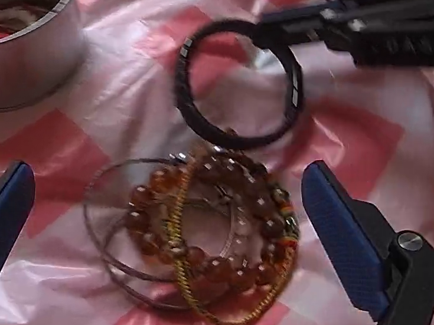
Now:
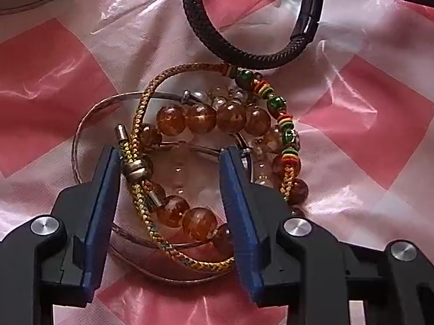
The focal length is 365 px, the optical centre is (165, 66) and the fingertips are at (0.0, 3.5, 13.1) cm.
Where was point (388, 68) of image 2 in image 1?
[356, 102]
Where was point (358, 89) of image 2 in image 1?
[328, 126]
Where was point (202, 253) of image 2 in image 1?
[198, 283]
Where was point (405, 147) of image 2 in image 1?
[374, 171]
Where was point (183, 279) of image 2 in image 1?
[183, 305]
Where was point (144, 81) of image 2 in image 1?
[134, 150]
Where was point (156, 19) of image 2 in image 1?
[139, 98]
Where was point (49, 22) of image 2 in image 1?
[52, 113]
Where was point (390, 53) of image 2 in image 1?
[358, 88]
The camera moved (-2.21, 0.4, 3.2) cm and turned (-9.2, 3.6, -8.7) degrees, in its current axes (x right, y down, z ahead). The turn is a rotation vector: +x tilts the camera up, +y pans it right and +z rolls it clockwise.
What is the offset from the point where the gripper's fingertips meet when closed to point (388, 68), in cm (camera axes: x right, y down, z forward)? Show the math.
In image 1: (356, 102)
Lens distortion: too large to triangulate
Estimated depth ≈ 16.6 cm
Right of the camera ≈ 11.7 cm
Down from the camera ≈ 0.1 cm
From the fingertips = (right, down, depth) - fingertips = (11.7, 0.1, 16.6) - (0.0, 3.5, 13.1) = (11.7, -3.4, 3.5) cm
Would the fingertips close on that exact spot? no
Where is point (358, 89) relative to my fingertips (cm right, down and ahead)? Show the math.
In image 1: (328, 126)
Lens distortion: too large to triangulate
Estimated depth ≈ 16.0 cm
Right of the camera ≈ 9.4 cm
Down from the camera ≈ 1.2 cm
From the fingertips = (right, down, depth) - fingertips = (9.4, 1.2, 16.0) - (0.0, 3.5, 13.1) = (9.4, -2.3, 2.9) cm
Would the fingertips close on that exact spot? no
